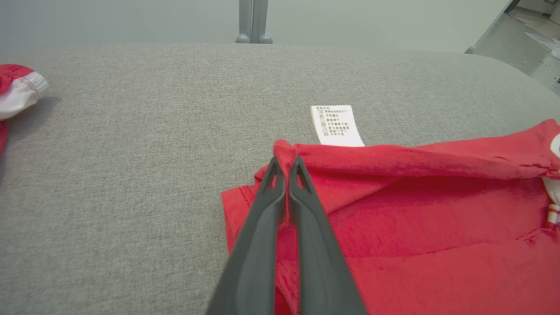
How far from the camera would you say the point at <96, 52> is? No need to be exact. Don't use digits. twenty-five centimetres
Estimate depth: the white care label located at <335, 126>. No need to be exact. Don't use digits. twenty-one centimetres
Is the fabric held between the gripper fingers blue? No, the fabric at the gripper fingers is red.
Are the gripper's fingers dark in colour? Yes, dark grey.
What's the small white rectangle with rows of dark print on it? A printed fabric tag
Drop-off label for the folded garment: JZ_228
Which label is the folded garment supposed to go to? The folded garment should go to JZ_228.
